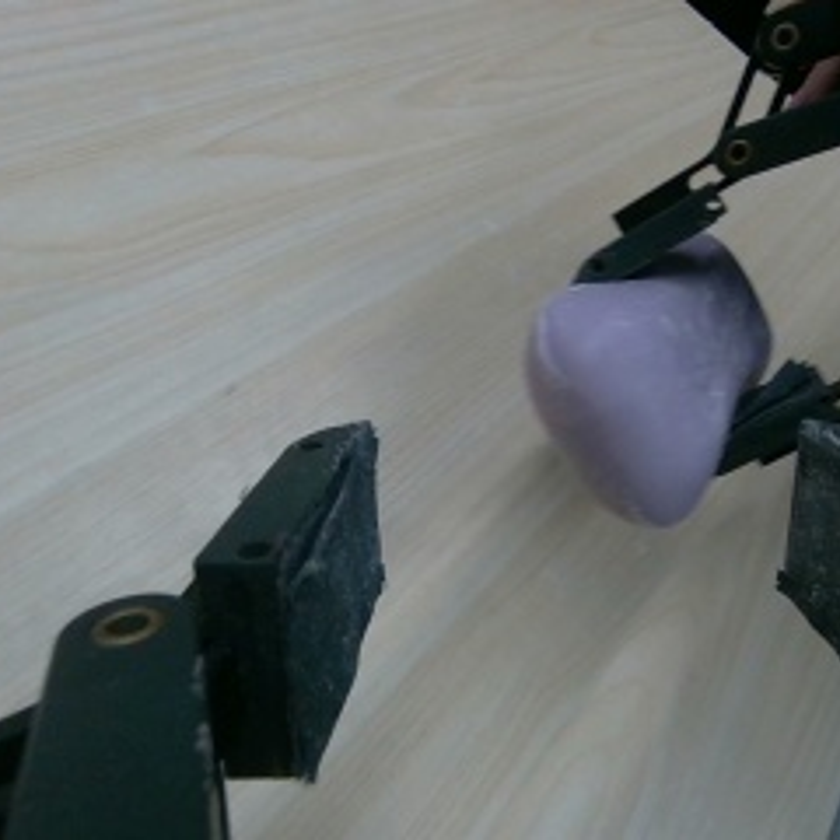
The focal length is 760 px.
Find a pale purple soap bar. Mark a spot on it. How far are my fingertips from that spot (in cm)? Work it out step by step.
Where the fingertips would meet: at (590, 470), depth ≈ 11.4 cm
Pale purple soap bar: at (652, 348), depth ≈ 15.5 cm
Ahead = object depth - fingertip depth = 15.5 - 11.4 = 4.1 cm
Right of the fingertips ≈ 1.6 cm
Down from the fingertips ≈ -2.2 cm
Total distance = √(ahead² + right² + down²) = √(4.1² + 1.6² + (-2.2)²) = 4.9 cm
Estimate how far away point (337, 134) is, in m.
0.26
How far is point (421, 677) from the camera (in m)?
0.17
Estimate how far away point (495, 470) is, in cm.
21.5
